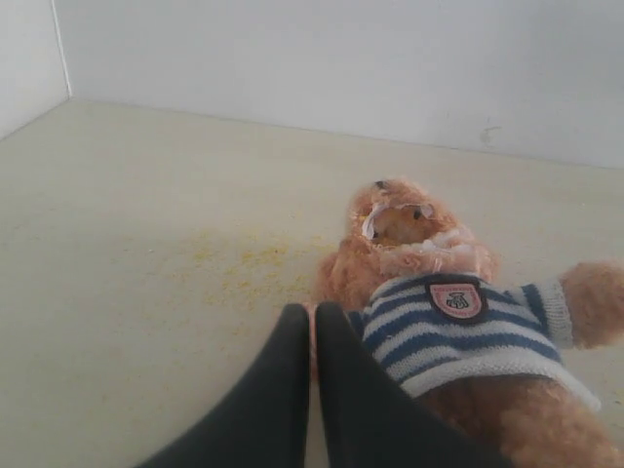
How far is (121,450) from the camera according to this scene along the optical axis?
10.26 inches

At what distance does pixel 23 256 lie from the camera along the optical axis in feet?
1.264

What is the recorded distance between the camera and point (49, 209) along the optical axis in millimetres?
443

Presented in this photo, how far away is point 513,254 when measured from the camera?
1.468 feet

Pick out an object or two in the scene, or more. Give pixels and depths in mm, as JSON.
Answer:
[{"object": "teddy bear", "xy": [458, 323], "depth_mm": 244}]

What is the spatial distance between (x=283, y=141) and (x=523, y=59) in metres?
0.298

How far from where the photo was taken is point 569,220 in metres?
0.510

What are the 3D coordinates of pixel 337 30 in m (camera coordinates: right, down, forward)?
(0.033, -0.214, 0.569)

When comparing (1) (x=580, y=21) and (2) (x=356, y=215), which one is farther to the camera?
(1) (x=580, y=21)

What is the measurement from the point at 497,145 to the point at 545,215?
0.466 ft

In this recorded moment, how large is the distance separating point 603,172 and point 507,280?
308mm

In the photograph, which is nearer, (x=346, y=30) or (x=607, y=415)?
(x=607, y=415)

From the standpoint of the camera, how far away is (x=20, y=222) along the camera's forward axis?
422 mm

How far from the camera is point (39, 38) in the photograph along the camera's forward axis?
23.74 inches

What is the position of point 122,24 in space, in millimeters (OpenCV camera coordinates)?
(-236, -236, 609)

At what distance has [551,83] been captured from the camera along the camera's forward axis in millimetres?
567

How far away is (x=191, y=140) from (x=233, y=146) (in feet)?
0.174
